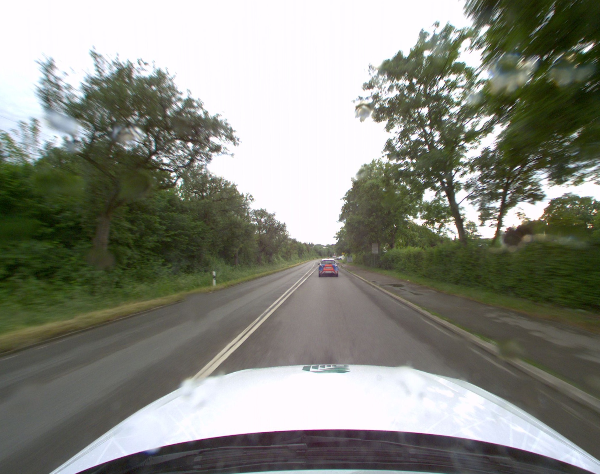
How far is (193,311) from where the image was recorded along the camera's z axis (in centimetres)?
881

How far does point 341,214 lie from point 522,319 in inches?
1433

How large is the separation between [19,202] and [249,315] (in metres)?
11.4

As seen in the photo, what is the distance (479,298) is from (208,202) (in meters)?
19.3

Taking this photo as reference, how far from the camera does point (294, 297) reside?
1065 centimetres

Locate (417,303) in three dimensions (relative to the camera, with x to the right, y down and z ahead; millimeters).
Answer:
(3583, 1997, 8189)

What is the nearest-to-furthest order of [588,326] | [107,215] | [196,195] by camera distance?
[588,326]
[107,215]
[196,195]

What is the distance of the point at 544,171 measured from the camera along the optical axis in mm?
8196

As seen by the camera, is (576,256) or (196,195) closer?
(576,256)

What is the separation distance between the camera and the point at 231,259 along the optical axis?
35.6 meters

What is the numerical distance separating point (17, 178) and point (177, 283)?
7609mm

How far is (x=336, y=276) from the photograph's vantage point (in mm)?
22604

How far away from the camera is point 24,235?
38.4 feet

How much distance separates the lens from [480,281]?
37.0 ft

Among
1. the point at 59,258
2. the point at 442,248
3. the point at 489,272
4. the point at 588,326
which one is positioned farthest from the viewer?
the point at 442,248

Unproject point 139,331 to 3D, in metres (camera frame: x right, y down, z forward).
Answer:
(-3.51, 2.07, 6.43)

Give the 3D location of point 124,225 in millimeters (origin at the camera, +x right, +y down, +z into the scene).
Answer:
(-9413, -545, 16200)

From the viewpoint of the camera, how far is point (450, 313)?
265 inches

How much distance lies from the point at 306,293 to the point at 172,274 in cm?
1221

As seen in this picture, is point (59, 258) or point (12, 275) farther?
point (59, 258)

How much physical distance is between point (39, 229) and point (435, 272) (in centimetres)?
1850

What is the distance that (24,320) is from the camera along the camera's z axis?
8063mm

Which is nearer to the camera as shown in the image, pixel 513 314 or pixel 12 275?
pixel 513 314
